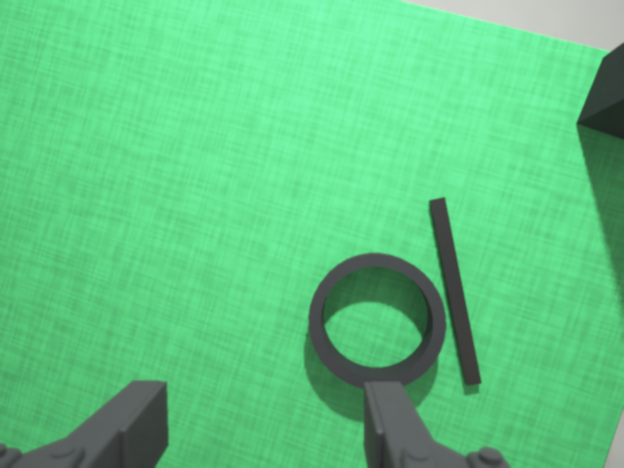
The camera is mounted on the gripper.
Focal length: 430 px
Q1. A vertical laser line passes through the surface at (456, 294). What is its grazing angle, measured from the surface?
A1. roughly 90 degrees

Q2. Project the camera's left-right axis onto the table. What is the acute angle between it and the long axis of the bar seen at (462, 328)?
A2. roughly 79 degrees

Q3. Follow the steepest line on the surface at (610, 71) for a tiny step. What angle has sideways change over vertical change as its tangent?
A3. roughly 0 degrees

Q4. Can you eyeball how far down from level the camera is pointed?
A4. roughly 84 degrees

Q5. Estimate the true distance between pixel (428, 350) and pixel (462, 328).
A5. roughly 3 cm

